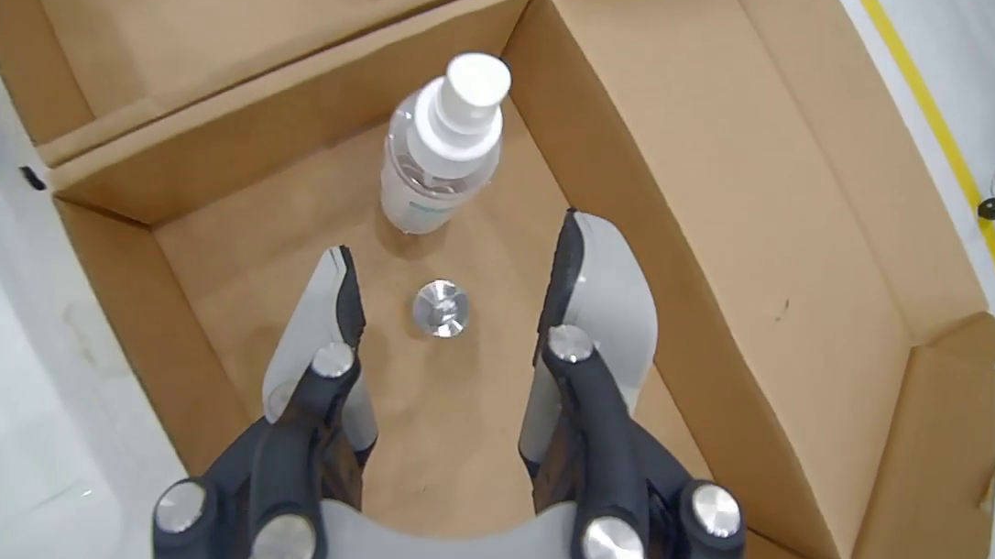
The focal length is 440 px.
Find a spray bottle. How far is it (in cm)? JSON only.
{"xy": [442, 148], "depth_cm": 12.6}
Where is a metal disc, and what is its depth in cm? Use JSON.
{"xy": [442, 312], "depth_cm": 23.4}
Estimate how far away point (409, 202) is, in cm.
16.9
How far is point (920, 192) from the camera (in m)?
0.294
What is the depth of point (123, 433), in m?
0.205
